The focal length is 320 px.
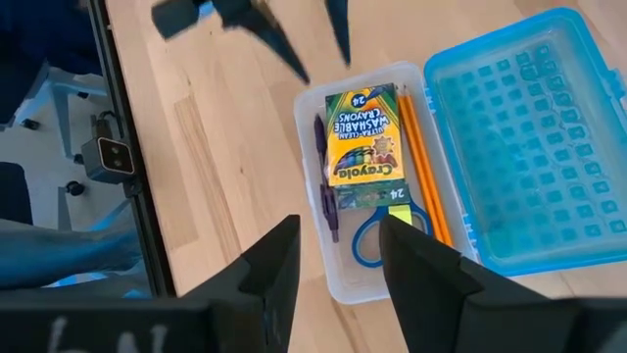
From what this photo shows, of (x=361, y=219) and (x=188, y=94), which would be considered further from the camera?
(x=188, y=94)

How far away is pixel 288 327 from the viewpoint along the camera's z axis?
3.16 inches

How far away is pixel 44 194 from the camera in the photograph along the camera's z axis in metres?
1.27

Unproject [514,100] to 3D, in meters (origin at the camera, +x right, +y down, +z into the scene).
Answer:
(0.199, -0.075, 0.305)

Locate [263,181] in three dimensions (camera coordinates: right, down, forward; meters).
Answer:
(-0.055, 0.005, 0.365)

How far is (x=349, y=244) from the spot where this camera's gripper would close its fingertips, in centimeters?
22.0

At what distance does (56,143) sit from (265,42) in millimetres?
1454

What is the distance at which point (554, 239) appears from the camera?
0.907 ft

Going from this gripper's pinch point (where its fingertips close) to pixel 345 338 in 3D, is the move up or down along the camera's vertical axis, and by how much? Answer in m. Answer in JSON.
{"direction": "down", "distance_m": 0.141}

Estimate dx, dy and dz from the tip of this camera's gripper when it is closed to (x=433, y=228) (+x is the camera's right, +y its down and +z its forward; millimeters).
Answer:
(107, 30, 194)

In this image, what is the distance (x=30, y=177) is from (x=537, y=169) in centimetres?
170.4

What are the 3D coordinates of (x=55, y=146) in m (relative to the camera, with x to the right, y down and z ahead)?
(-1.045, -0.128, 1.285)

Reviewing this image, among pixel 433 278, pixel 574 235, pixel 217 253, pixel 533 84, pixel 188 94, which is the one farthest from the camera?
pixel 188 94

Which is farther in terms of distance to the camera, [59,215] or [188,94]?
[59,215]

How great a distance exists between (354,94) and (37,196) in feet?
4.95

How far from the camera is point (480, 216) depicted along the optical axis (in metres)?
0.30

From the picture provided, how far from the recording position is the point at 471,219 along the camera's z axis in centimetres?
29.4

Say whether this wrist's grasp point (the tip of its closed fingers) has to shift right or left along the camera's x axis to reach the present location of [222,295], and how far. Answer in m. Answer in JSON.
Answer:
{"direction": "left", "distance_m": 0.026}

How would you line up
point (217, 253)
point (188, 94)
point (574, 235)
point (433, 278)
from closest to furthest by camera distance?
1. point (433, 278)
2. point (574, 235)
3. point (217, 253)
4. point (188, 94)

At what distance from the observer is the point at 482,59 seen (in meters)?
0.32

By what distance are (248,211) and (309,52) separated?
20.2 cm

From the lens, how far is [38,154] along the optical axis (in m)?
1.31

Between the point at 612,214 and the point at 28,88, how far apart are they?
4.802 ft

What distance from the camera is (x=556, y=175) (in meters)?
0.28

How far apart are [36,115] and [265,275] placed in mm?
1724

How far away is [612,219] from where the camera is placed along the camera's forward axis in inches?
10.35

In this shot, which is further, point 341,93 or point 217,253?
point 217,253
